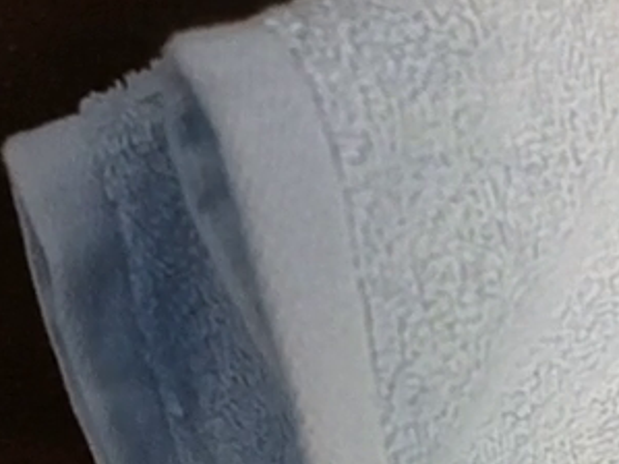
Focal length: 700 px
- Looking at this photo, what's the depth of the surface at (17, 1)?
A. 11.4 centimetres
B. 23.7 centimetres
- A. 11.4 centimetres
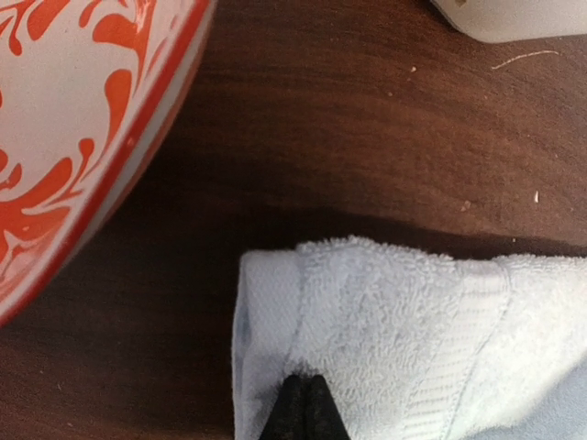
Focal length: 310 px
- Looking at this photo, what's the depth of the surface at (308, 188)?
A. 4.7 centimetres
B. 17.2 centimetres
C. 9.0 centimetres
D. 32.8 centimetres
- C. 9.0 centimetres
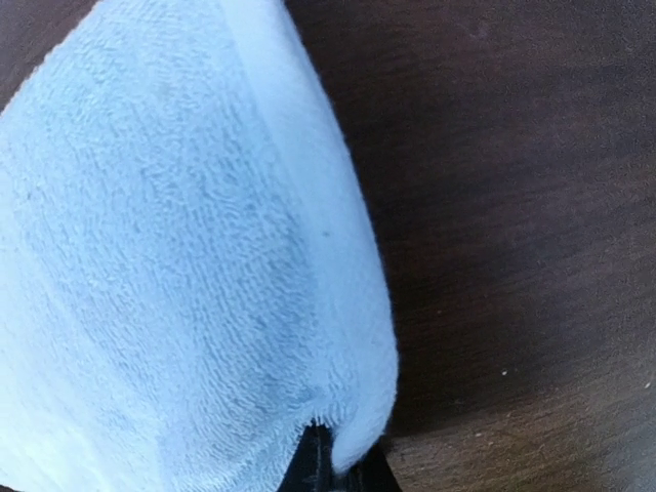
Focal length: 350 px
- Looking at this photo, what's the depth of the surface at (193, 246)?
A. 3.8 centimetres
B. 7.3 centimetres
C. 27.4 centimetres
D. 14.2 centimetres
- B. 7.3 centimetres
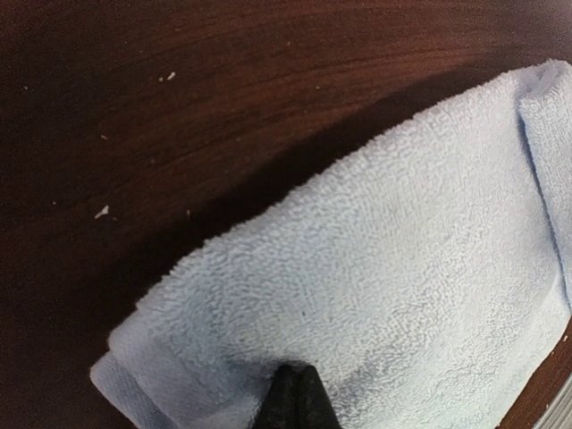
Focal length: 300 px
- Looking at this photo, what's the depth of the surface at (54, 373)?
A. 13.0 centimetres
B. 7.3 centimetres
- B. 7.3 centimetres
